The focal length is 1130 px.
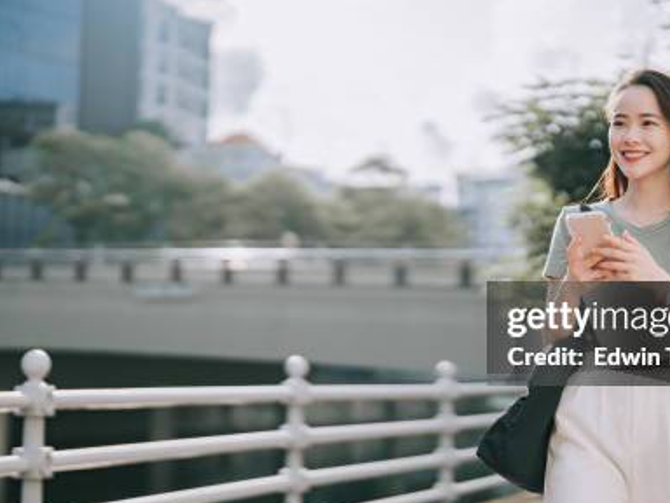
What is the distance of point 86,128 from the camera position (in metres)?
76.3

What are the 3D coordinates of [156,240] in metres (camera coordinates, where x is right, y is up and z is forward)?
(-9.45, 0.61, 60.12)

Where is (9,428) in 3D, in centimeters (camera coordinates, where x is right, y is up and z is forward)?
(-863, -470, 3056)

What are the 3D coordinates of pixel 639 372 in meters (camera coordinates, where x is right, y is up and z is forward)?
(0.77, -0.31, 2.82)

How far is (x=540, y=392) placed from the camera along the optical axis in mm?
2895

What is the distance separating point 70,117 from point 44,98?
2.52 meters

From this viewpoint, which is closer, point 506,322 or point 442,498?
point 506,322

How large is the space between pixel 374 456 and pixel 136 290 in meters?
7.74

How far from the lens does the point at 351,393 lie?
7.32 meters

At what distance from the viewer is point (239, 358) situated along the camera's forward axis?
94.7 feet

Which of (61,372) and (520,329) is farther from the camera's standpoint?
(61,372)

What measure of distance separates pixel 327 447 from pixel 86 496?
10.4 m

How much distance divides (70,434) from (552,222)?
19713 mm

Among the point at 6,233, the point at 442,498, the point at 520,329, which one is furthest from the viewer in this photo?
the point at 6,233

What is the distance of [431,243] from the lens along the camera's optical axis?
6432 centimetres

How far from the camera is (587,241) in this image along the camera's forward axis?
8.80 ft

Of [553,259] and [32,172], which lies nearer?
[553,259]

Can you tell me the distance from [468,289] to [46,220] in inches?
1895

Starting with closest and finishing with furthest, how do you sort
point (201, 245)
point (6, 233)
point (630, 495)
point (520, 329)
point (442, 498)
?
point (630, 495), point (520, 329), point (442, 498), point (201, 245), point (6, 233)

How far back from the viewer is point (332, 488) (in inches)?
891

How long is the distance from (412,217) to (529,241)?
177 ft

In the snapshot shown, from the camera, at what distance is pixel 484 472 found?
2010cm

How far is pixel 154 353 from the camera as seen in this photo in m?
30.4
